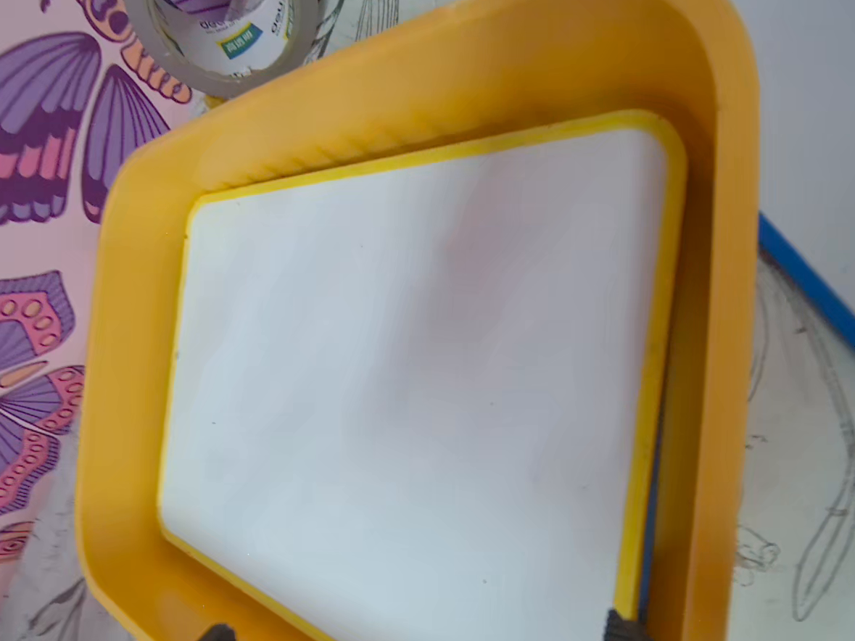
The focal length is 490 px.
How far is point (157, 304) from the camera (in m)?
0.330
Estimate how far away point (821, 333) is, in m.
0.152
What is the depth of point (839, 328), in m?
0.148
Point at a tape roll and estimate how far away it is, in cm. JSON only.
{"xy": [222, 55], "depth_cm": 31.1}
